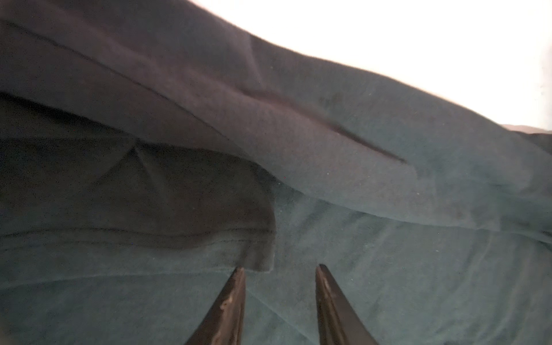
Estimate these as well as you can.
### In this image, is the surface at (245, 191) over 6 cm away from the camera? Return a boolean.
True

### Work out how far the surface at (82, 40) is from the camera's viewpoint. [cm] No need to be exact. Digits only.
6

### Is it the surface at (341, 179) or the surface at (49, 58) that's closer to the camera?
surface at (49, 58)

### From where this photo was taken, how far away is the surface at (408, 20)? [cm] No need to be exact. Digits only.
18

